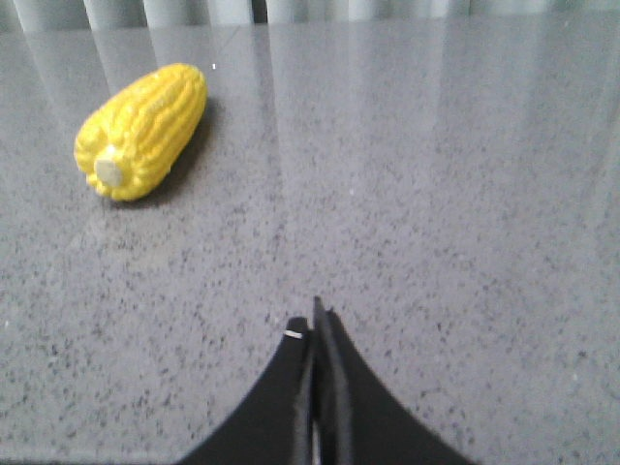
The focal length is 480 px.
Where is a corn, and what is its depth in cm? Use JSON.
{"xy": [130, 142], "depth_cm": 25.7}
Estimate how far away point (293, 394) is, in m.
0.079
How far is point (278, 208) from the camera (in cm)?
26.9
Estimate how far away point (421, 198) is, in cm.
27.1
